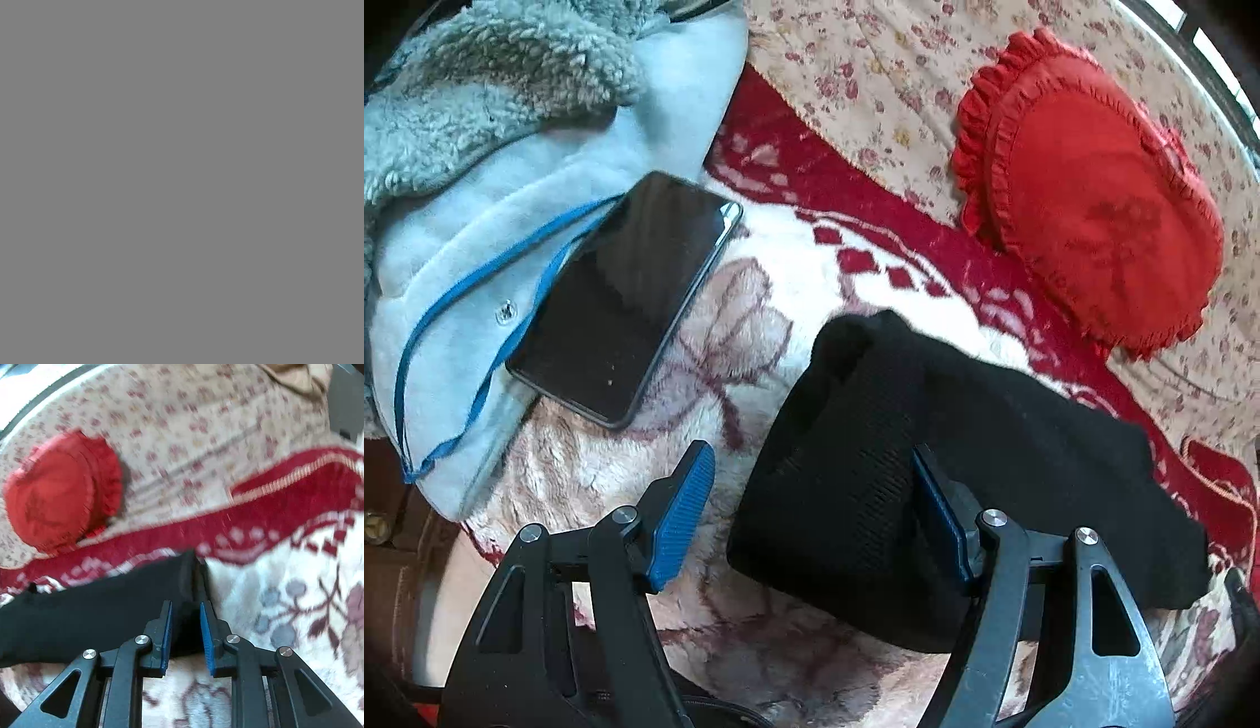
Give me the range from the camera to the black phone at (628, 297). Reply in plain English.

15.6 centimetres or so.

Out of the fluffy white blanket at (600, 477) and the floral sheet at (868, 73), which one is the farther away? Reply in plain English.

It's the floral sheet.

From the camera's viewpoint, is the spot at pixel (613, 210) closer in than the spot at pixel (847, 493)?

no

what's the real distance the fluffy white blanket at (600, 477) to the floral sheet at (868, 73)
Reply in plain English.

My estimate is 49.6 centimetres.

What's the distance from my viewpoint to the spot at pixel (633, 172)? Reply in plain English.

I'd say 17.8 centimetres.

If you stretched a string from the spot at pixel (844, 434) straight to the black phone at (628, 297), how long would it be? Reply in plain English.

The distance is about 12.7 centimetres.

